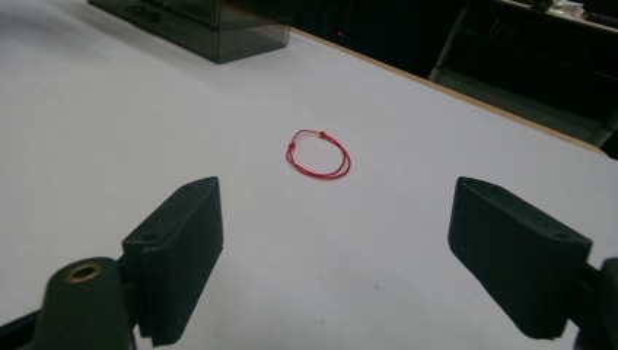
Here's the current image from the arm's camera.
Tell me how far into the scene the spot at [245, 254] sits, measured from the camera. Its depth is about 0.158 m.
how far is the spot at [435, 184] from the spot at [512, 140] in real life It comes to 0.167 m.
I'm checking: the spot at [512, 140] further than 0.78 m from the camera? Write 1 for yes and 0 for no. 0
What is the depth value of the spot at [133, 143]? The camera is 0.209 m from the spot at [133, 143].
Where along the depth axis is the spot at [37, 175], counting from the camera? The depth is 0.170 m.
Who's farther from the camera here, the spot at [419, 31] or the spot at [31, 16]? The spot at [419, 31] is further.
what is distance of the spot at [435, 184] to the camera Depth: 0.246 m.
